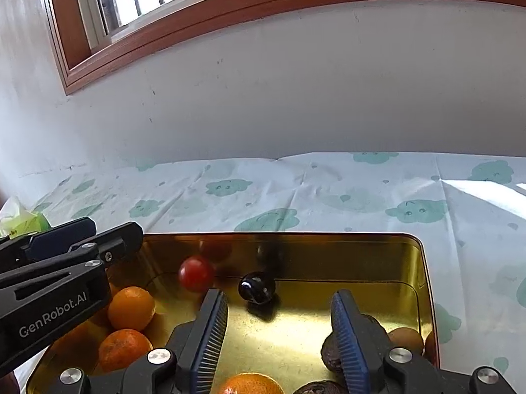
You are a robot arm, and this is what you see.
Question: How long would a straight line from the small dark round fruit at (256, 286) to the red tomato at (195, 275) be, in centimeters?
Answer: Approximately 5.4 centimeters.

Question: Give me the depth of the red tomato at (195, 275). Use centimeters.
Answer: Estimated at 23.8 centimeters.

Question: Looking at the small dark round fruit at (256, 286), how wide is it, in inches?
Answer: Around 1.1 inches, I'd say.

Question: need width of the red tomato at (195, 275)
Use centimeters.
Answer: 3.0 centimeters

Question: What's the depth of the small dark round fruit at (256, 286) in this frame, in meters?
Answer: It's roughly 0.219 meters from the lens.

